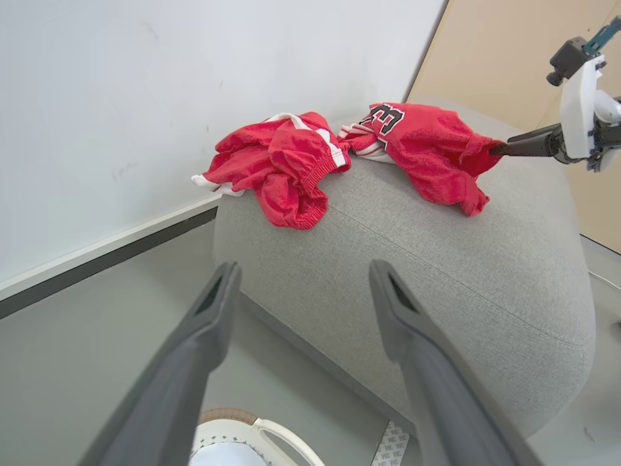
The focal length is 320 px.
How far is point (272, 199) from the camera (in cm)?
42.6
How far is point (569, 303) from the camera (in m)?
0.380
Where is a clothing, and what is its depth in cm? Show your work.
Location: (415, 135)
Opposite edges: (408, 175), (449, 110)
Apparent size = √((449 − 408)² + (175 − 110)²) = 77 px
Physical size ≈ 10.0 cm
Depth = focal length × physical size ÷ apparent size = 320 × 10.0 ÷ 77 = 41.6 cm
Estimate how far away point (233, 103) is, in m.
0.727
